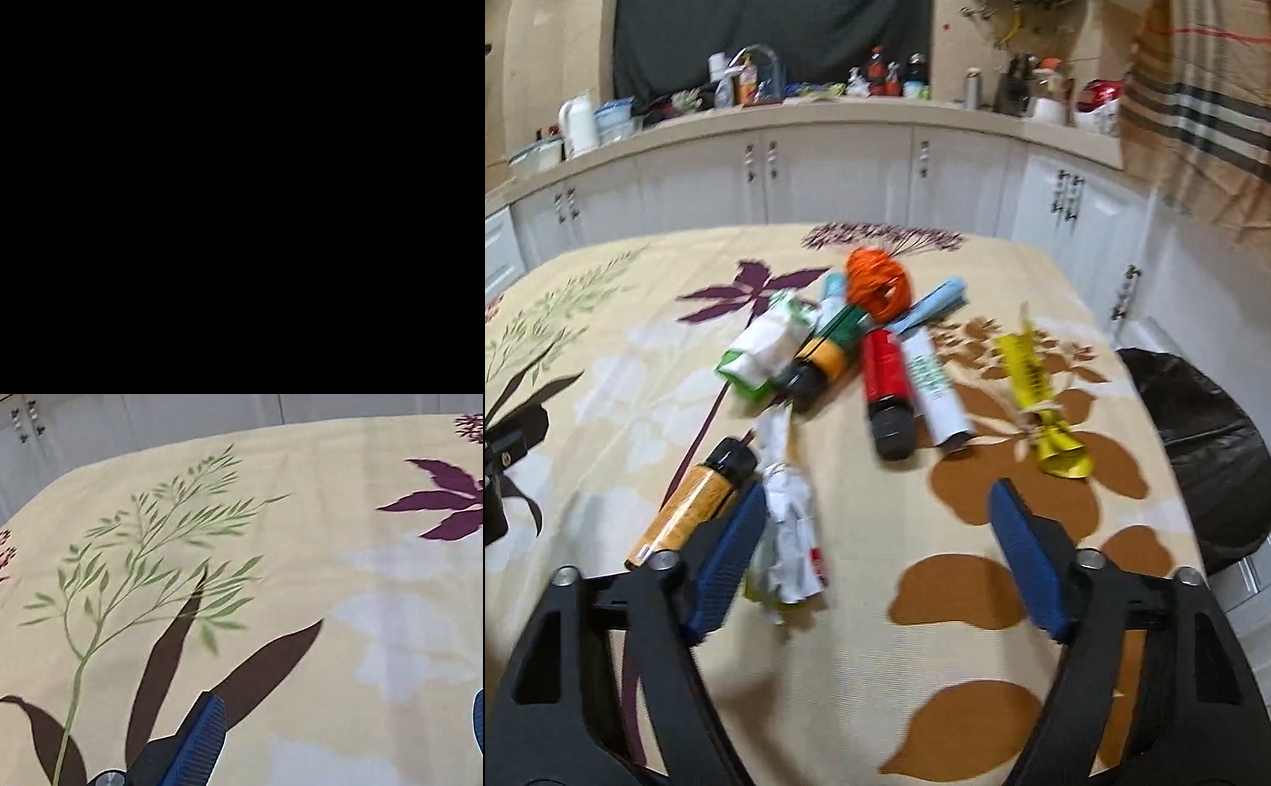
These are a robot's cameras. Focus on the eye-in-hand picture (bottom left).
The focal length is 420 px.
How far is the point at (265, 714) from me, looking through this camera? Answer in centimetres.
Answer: I'd say 17 centimetres.
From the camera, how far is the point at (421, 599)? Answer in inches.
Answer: I'd estimate 7 inches.
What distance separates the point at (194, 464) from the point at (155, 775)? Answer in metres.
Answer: That's roughly 0.36 metres.
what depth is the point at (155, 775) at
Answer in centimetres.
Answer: Around 8 centimetres.
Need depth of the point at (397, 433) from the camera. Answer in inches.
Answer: Close to 14 inches.
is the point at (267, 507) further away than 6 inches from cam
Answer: yep
